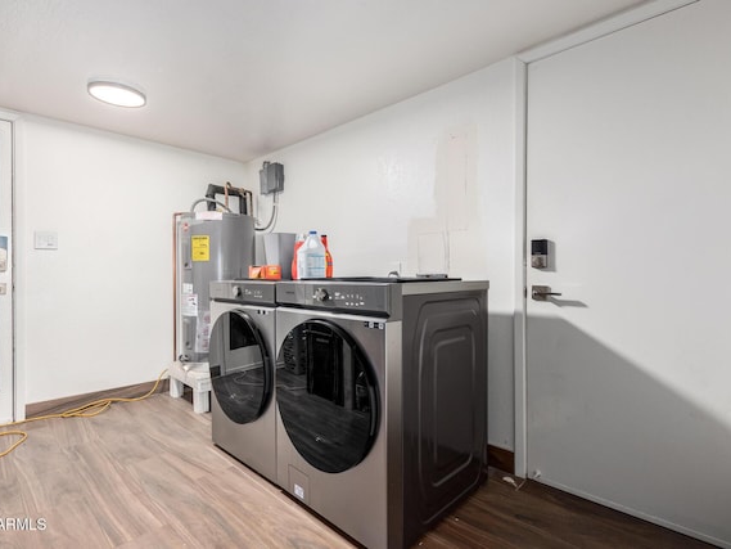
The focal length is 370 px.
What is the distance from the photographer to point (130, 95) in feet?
7.13

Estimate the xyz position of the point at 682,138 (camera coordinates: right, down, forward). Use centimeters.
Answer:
(119, -51, 140)

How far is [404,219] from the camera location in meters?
2.31

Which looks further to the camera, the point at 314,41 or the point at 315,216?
the point at 315,216

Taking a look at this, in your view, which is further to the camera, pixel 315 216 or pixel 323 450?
pixel 315 216

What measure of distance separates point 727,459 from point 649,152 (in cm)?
115

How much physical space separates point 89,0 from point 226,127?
1.30 m

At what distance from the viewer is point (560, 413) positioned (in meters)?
1.69

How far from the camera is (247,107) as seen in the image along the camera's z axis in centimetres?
241

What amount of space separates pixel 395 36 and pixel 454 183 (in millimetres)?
769

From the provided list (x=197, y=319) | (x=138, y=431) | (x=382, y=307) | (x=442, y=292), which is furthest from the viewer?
(x=197, y=319)

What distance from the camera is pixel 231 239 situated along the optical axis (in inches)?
110

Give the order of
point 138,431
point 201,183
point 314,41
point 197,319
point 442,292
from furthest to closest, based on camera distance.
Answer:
point 201,183
point 197,319
point 138,431
point 314,41
point 442,292

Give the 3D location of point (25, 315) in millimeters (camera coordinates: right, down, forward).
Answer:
(-2262, 273, 2487)

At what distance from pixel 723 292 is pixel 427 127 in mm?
1561

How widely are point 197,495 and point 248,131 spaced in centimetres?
237

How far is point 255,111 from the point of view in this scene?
247cm

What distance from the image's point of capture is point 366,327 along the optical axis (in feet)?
4.13

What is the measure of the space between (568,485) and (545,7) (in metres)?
2.03

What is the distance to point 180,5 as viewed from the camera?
149 cm

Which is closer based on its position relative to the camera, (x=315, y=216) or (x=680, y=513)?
(x=680, y=513)

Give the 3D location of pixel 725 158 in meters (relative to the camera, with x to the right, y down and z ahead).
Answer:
(1.27, -0.41, 1.32)

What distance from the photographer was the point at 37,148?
2.53m
